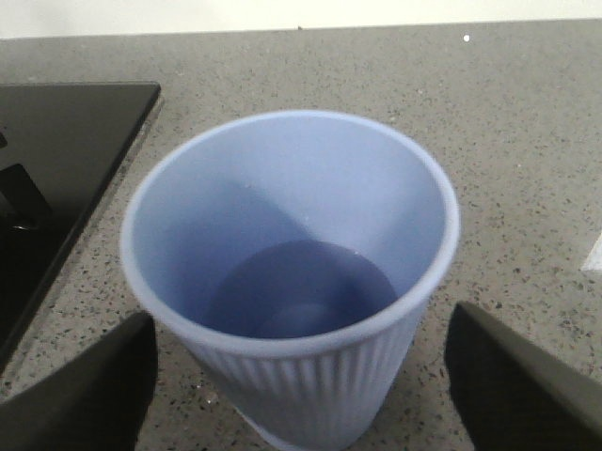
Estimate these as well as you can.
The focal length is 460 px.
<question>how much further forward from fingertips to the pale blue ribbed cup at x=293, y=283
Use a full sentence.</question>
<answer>The axial distance from the jaws to the pale blue ribbed cup at x=293, y=283 is 61 millimetres.</answer>
